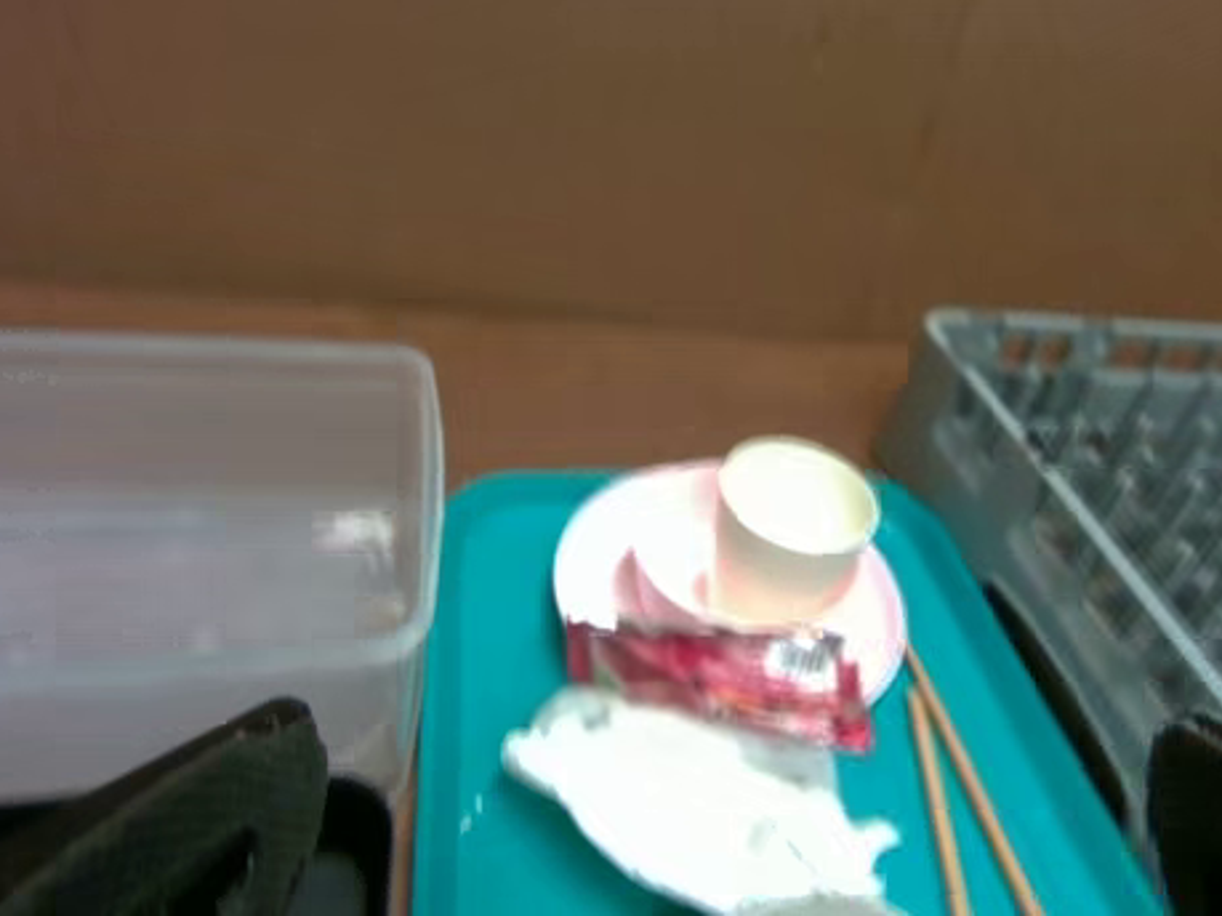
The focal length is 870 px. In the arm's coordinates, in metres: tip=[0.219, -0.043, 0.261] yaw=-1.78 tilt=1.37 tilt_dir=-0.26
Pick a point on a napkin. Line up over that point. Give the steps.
Napkin: pixel (688, 797)
Spot straight below the gripper: below the picture
Gap right in the picture ≈ 0.036 m
Gap up in the picture ≈ 0.129 m
Picture right, in the arm's axes = (cos(yaw), sin(yaw)) = (cos(-1.78), sin(-1.78)) = (-0.208, -0.978)
Picture up, in the arm's axes = (-sin(yaw), cos(yaw)) = (0.978, -0.208)
Move = gap right × picture right + gap up × picture up = 0.036 × (-0.208, -0.978) + 0.129 × (0.978, -0.208) = (0.119, -0.062) m
New position = tip + move = (0.219, -0.043) + (0.119, -0.062) = (0.338, -0.105) m
Length of the move = √(0.119² + (-0.062)²) = 0.134 m
Already lined up (within 0.02 m)? 0.134 ≥ 0.02, so no
